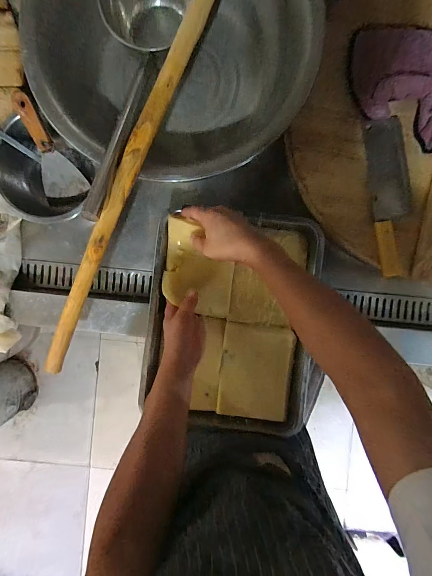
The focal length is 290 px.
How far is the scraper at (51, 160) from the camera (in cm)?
53.6
